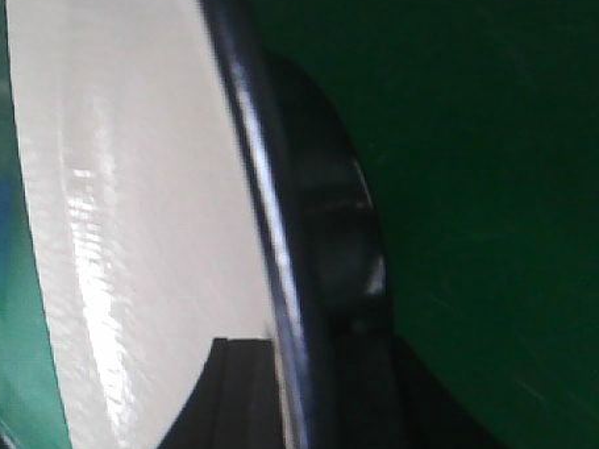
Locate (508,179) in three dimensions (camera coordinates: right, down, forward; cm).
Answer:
(5.3, -1.1, 16.4)

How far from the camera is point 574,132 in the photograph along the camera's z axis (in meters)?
0.150

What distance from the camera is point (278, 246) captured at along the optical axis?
8.0 cm

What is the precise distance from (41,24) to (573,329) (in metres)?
0.176

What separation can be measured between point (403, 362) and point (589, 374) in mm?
89

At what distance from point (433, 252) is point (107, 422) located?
0.446 ft

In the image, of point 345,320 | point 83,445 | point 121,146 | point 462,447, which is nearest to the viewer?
point 462,447

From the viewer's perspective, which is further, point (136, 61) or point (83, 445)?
point (83, 445)

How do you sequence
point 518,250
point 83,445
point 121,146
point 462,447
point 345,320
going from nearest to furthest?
point 462,447 → point 345,320 → point 518,250 → point 121,146 → point 83,445

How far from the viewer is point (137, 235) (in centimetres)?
20.8

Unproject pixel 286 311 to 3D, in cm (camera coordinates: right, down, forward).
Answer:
(-0.2, 1.1, 7.9)

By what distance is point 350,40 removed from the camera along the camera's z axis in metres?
0.185

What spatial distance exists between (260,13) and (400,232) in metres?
0.083

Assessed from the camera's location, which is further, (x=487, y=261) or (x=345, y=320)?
(x=487, y=261)

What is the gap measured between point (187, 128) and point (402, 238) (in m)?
0.069

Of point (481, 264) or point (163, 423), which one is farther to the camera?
point (163, 423)

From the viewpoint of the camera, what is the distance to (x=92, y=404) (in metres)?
0.245

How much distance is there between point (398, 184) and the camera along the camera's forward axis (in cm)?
18.5

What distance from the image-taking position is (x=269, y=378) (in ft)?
0.296

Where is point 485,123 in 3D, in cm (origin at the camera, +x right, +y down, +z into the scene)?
(4.7, -2.6, 16.4)

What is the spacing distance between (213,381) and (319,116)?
110 millimetres

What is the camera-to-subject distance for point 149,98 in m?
0.179

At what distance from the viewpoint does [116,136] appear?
0.200 meters
